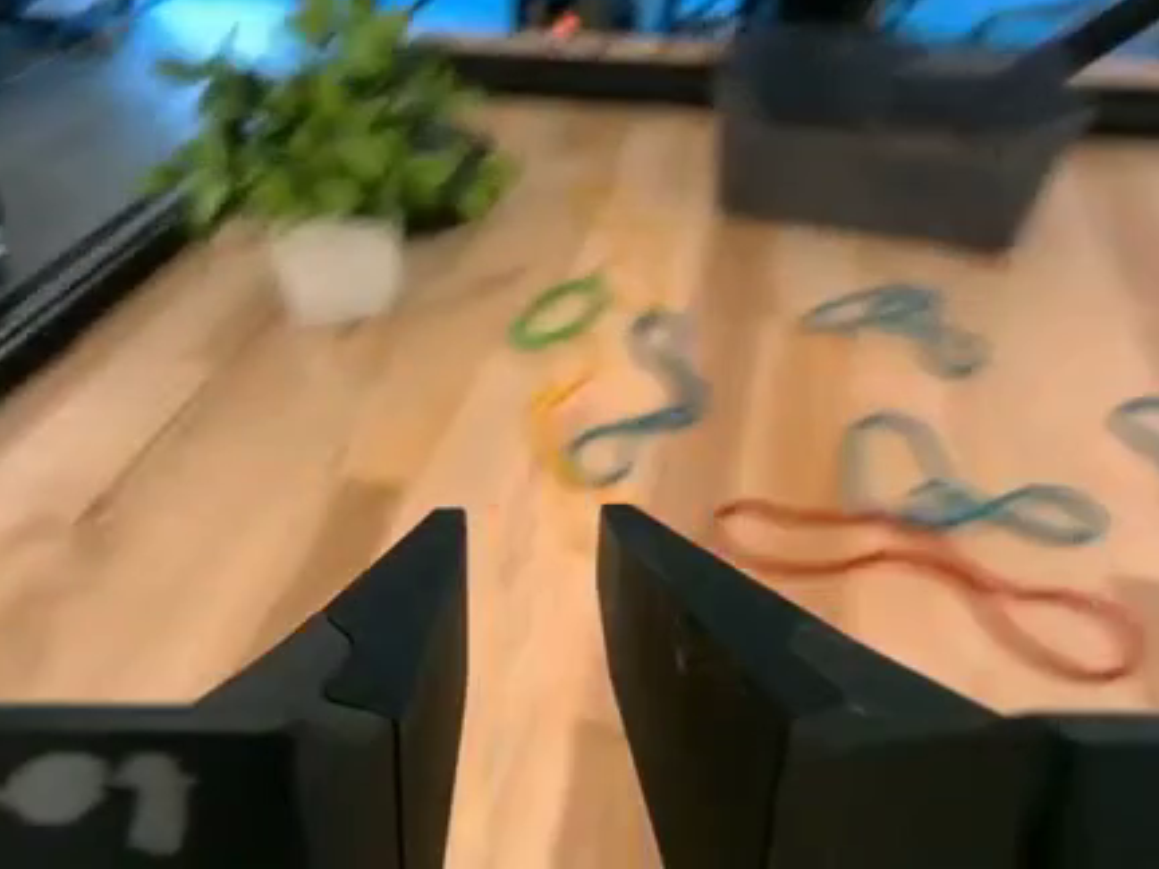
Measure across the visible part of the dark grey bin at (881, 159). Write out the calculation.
Real size ≈ 17.8 cm
Edge pixels: (720, 112), (1055, 159)
Size in pixels = √((1055 - 720)² + (159 - 112)²) = 338 px
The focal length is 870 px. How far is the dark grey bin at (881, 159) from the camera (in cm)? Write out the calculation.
Distance from the camera = focal length · real size / size in pixels = 870 · 17.8 / 338 = 45.8 cm
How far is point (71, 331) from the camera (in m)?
0.482
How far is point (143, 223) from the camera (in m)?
0.544
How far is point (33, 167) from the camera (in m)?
2.757
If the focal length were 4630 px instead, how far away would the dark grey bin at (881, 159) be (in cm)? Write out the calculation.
Distance from the camera = focal length · real size / size in pixels = 4630 · 17.8 / 338 = 243.8 cm
